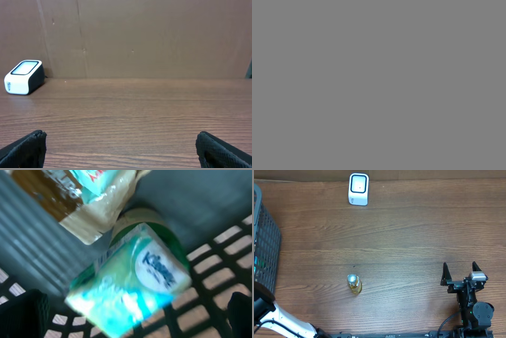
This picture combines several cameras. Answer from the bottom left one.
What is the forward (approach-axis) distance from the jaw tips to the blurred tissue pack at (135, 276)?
2.5 cm forward.
